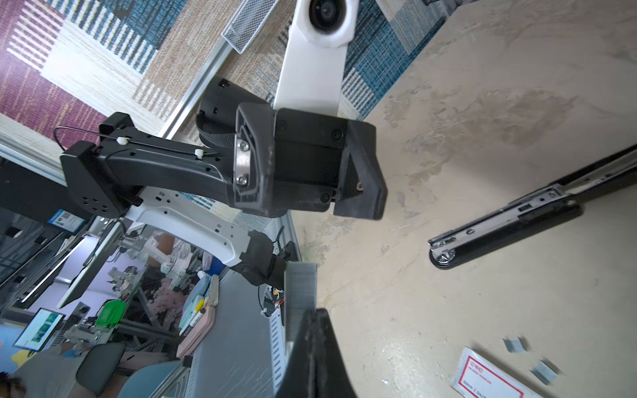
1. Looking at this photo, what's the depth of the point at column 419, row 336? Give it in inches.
about 10.9 inches
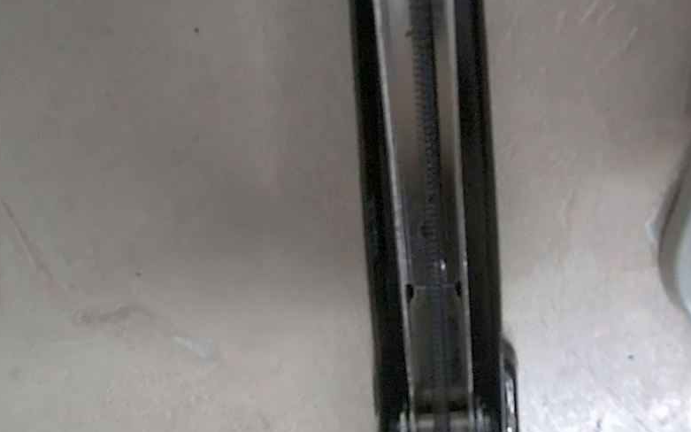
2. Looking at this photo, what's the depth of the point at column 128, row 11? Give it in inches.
about 5.2 inches
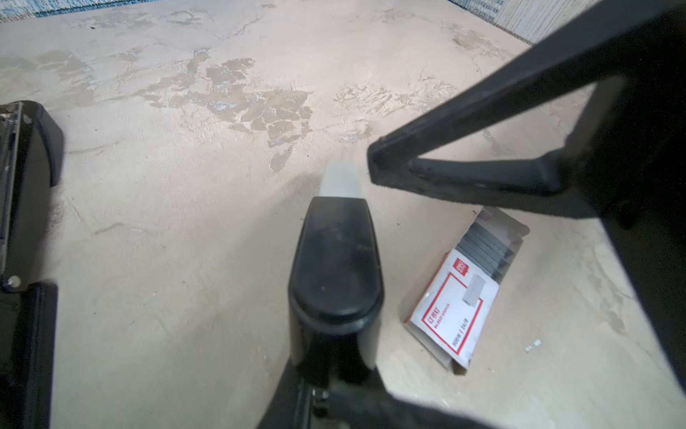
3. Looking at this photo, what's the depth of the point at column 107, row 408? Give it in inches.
about 4.8 inches
